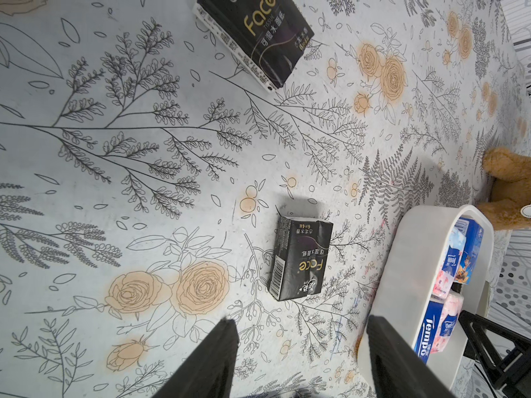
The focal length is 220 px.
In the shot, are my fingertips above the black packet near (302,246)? no
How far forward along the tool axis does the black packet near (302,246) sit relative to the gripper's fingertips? 8.3 centimetres
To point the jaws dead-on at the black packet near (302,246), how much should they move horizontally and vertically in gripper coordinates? 0.4 centimetres to the right / 2.5 centimetres down
